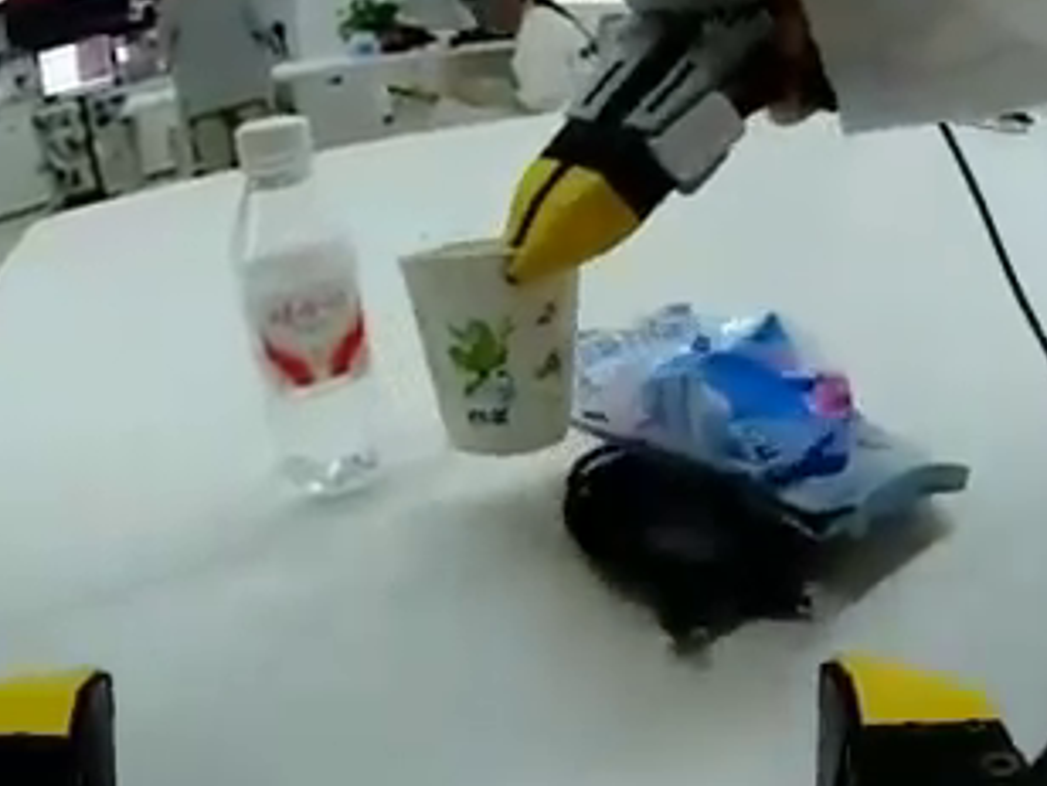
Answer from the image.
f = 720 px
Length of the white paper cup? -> 90 mm
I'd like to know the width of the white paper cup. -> 61 mm
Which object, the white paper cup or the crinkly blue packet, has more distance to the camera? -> The crinkly blue packet
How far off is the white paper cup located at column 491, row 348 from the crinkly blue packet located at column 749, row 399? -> 139 mm
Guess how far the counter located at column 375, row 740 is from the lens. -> 226 mm
